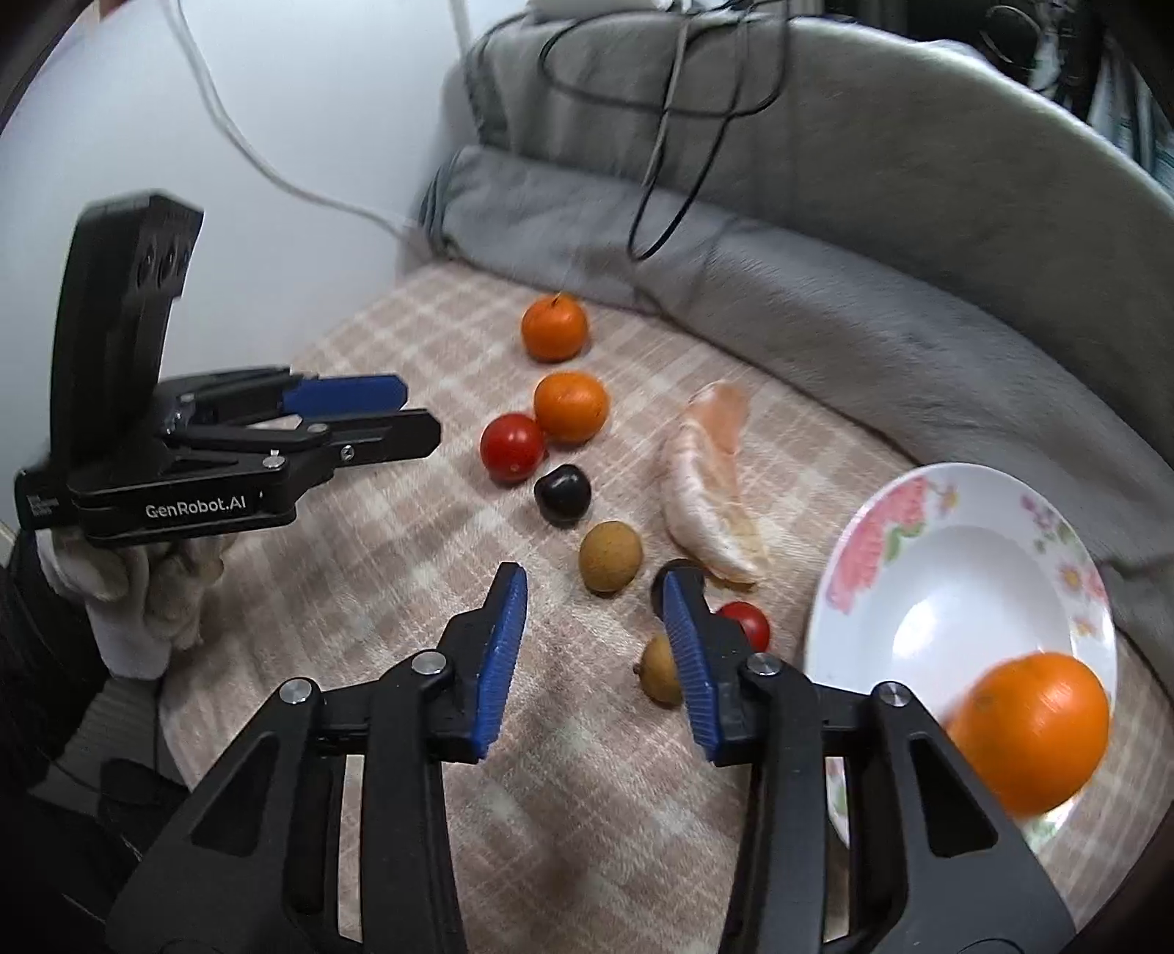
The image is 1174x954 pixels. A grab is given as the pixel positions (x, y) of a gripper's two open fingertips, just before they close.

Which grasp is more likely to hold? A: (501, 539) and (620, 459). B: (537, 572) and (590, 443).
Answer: A

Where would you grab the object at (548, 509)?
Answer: [[516, 517], [617, 492]]

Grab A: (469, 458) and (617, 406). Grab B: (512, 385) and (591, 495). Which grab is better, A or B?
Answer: A

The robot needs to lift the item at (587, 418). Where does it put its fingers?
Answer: [[462, 454], [632, 414]]

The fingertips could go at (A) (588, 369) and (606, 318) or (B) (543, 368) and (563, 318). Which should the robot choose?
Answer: B

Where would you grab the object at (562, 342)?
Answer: [[504, 343], [610, 327]]

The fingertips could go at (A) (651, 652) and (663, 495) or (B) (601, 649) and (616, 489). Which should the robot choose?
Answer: B

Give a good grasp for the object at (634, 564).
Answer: [[606, 613], [613, 517]]

